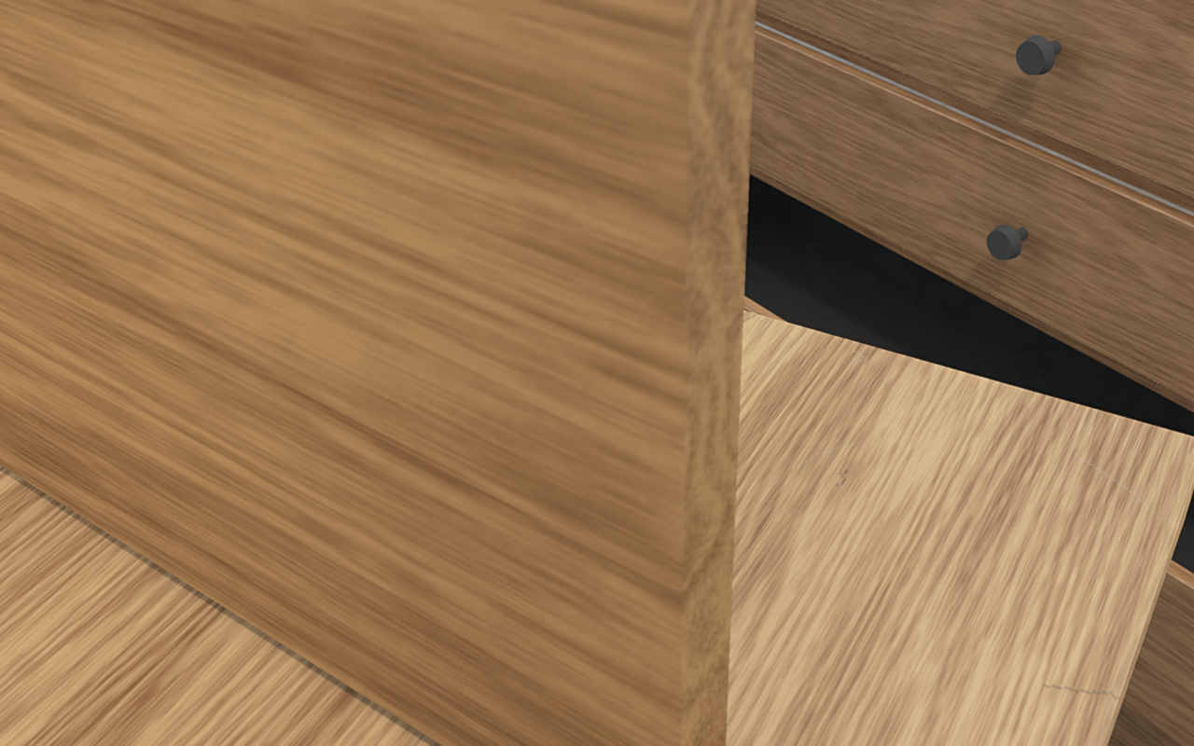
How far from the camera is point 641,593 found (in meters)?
0.21

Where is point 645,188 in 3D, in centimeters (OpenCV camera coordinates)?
(0.6, -2.2, 17.3)

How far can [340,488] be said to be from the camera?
256mm

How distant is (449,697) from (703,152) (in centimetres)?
14.0

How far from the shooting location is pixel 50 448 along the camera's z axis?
1.085 ft

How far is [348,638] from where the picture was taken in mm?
285

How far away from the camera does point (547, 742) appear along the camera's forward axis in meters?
0.26

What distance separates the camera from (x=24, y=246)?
286 millimetres

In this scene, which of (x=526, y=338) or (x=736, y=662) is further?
(x=736, y=662)

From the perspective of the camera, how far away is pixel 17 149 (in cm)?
26.7

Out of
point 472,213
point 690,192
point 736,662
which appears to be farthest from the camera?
point 736,662

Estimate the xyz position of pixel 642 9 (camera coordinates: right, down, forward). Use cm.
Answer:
(0.5, -4.0, 15.9)

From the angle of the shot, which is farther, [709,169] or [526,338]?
[526,338]

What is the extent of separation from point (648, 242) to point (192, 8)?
0.08 meters

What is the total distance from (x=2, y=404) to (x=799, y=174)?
1.01m

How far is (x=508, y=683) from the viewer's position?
0.25 m

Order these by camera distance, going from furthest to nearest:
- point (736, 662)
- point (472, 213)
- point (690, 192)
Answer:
point (736, 662), point (472, 213), point (690, 192)

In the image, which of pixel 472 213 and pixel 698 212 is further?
pixel 472 213

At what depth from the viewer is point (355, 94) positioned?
0.20 meters

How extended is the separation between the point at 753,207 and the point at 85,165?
4.253 feet

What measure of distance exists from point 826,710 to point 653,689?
0.08m

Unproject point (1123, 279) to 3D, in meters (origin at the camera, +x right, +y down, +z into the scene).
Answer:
(0.380, -0.068, 1.033)

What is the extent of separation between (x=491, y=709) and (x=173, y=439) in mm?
85
